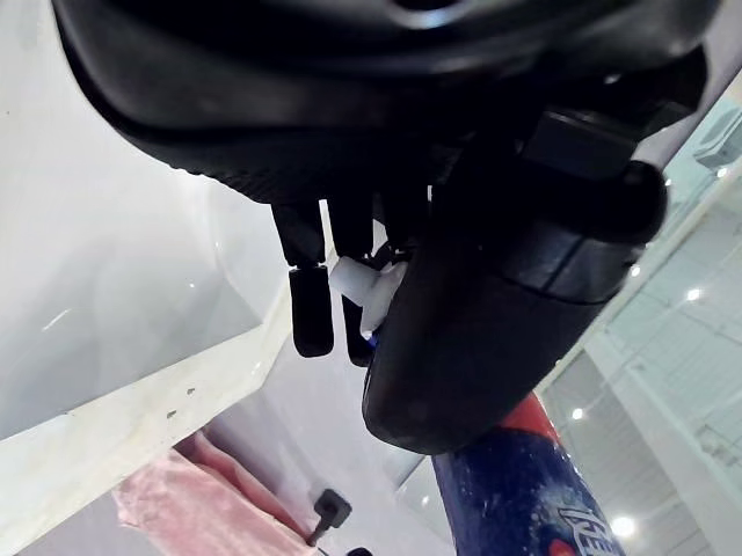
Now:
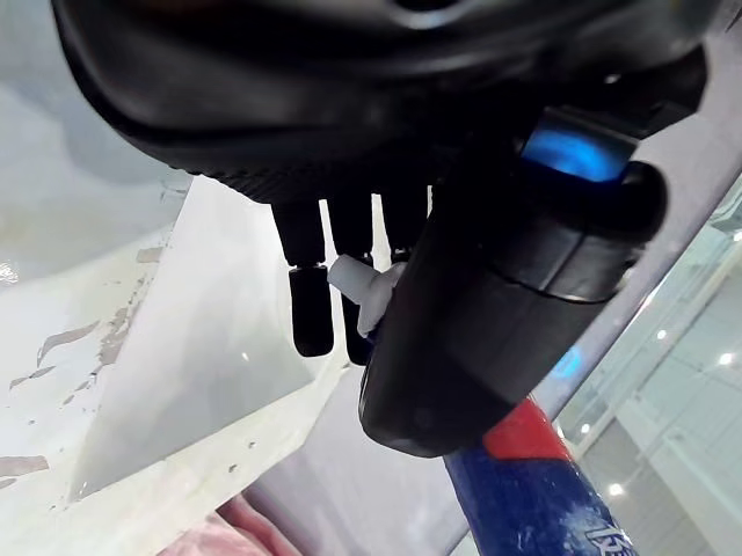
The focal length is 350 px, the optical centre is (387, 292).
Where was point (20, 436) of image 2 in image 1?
out of view
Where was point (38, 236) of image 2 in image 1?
out of view
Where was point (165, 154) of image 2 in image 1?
on the gripper
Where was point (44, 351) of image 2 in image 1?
out of view
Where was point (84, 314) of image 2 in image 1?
out of view
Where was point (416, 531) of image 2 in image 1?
[375, 462]
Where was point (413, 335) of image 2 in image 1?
on the gripper
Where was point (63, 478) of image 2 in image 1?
out of view
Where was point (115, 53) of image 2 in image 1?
on the gripper
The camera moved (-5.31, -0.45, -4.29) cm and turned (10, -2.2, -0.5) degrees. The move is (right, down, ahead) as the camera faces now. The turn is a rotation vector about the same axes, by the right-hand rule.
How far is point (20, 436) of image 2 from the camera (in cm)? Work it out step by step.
Same point in image 1: out of view, so can't triangulate
Depth by eye ~ 20.2 cm
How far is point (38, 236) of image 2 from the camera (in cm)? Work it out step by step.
Same point in image 1: out of view, so can't triangulate
Depth by eye ~ 15.3 cm
